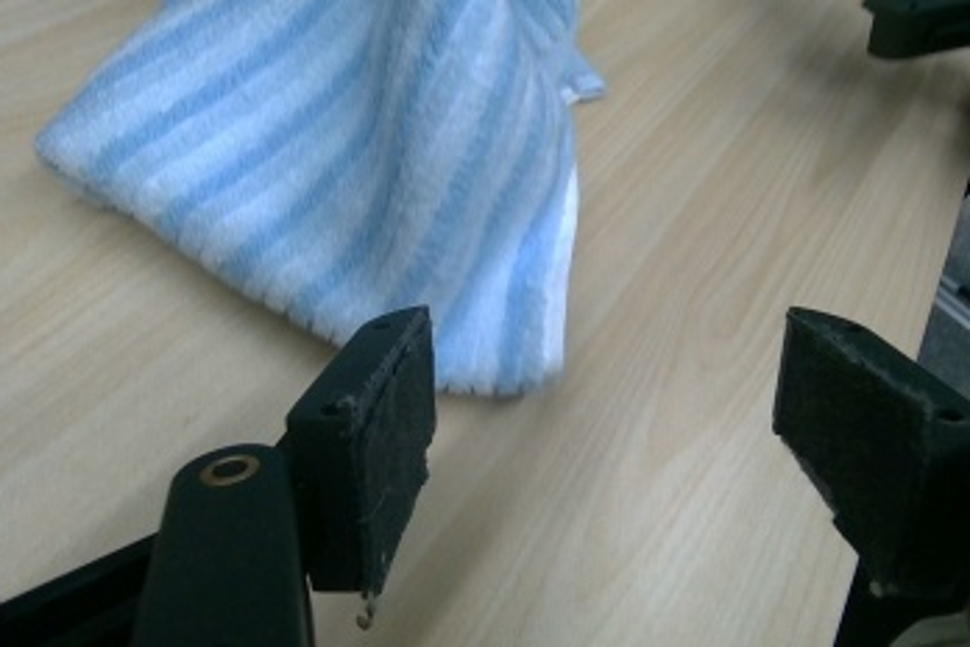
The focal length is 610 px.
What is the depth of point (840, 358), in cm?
8.5
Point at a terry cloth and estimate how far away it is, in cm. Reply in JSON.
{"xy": [319, 124], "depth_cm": 16.0}
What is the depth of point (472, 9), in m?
0.13
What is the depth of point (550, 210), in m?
0.18
